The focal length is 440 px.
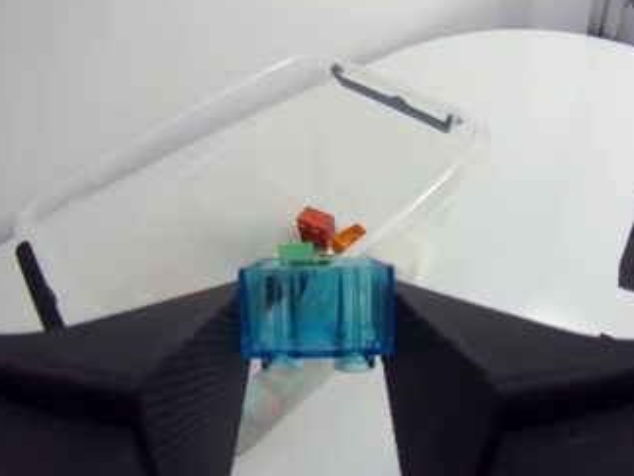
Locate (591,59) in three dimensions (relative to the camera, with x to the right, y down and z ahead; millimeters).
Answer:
(508, -306, 651)

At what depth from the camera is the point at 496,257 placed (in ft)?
1.357

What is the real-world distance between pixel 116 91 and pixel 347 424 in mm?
449

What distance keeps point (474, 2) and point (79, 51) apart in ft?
2.449

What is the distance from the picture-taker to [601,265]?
38.6 cm

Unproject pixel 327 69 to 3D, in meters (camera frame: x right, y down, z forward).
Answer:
(0.009, -0.140, 0.352)

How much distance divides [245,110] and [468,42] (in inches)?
22.23

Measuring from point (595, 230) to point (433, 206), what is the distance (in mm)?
296

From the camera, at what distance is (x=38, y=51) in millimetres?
393

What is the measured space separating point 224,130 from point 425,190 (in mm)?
176

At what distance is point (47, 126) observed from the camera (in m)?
0.455

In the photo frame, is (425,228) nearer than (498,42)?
Yes

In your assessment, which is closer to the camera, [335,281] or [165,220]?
[335,281]

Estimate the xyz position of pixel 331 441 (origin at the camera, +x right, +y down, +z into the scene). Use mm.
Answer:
(11, 159, 319)

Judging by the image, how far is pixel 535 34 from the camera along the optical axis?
725 mm

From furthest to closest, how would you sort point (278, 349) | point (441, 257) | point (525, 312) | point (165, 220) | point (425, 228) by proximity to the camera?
point (441, 257) > point (525, 312) > point (165, 220) > point (425, 228) > point (278, 349)

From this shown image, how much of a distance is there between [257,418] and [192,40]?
1.460 ft

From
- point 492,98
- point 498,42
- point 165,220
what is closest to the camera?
point 165,220

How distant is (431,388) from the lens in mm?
66

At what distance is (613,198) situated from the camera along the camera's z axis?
0.441 meters

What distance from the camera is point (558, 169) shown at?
0.481m

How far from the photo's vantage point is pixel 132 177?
0.300 m

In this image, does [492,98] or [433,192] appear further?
[492,98]
